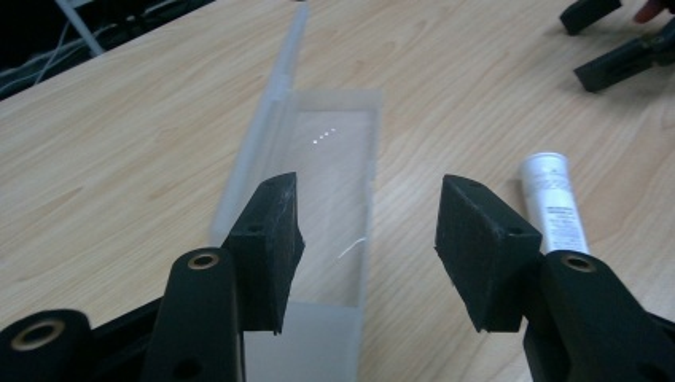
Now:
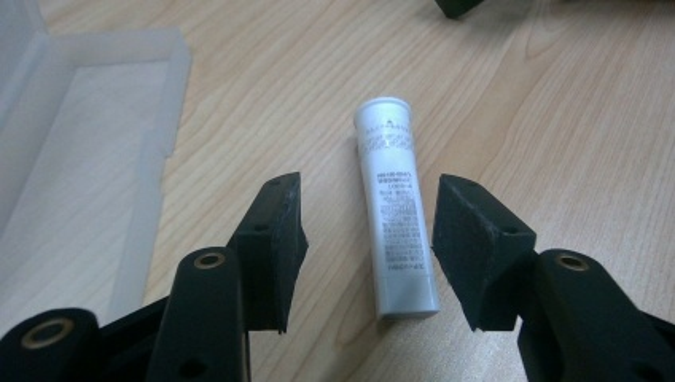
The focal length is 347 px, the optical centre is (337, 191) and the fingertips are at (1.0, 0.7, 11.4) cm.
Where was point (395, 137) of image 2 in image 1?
[560, 182]
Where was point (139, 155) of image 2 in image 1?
[351, 176]
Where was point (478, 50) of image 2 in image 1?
[616, 118]
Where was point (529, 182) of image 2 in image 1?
[669, 229]
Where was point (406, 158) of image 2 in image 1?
[569, 198]
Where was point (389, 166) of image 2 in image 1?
[556, 202]
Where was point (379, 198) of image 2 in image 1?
[549, 224]
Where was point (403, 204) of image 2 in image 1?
[569, 230]
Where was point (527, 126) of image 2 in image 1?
[666, 184]
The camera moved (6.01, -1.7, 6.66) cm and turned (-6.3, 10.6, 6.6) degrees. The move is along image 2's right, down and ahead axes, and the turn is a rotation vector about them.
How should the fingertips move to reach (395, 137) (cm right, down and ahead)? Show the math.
Same point in image 1: (560, 182)
Lens distortion: small
Without the rotation = (560, 182) rotated by (6.3, -10.6, -6.6) degrees = (476, 126)
Parallax in x = 476 - 395 = 81 px
Pixels from centre = 476 - 337 = 139 px
Depth = (focal length · move right - pixels from centre · move ahead) / parallax = (347 · 6.01 - 139 · 6.66) / 81 = (2085.47 - 925.74) / 81 = 1159.73 / 81 = 14.3 cm
Right of the camera = (x - centre x) · depth / focal length = (395 - 337) · 14.3 / 347 = 2.4 cm
Down from the camera = (y - centre y) · depth / focal length = (137 - 191) · 14.3 / 347 = -2.2 cm
Offset = (right, down, depth) - fingertips = (2.4, -2.2, 14.3) - (1.0, 0.7, 11.4) = (1.4, -2.9, 2.9) cm
Between the fingers? no
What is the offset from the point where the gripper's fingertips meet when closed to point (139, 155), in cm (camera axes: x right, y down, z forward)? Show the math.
Same point in image 1: (351, 176)
Lens distortion: small
Without the rotation = (351, 176) rotated by (6.3, -10.6, -6.6) degrees = (282, 139)
Parallax in x = 282 - 139 = 143 px
Pixels from centre = 282 - 337 = -55 px
Depth = (focal length · move right - pixels from centre · move ahead) / parallax = (347 · 6.01 - (-55) · 6.66) / 143 = (2085.47 - (-366.3)) / 143 = 2451.77 / 143 = 17.1 cm
Right of the camera = (x - centre x) · depth / focal length = (139 - 337) · 17.1 / 347 = -9.8 cm
Down from the camera = (y - centre y) · depth / focal length = (155 - 191) · 17.1 / 347 = -1.8 cm
Offset = (right, down, depth) - fingertips = (-9.8, -1.8, 17.1) - (1.0, 0.7, 11.4) = (-10.8, -2.5, 5.7) cm
Between the fingers? no
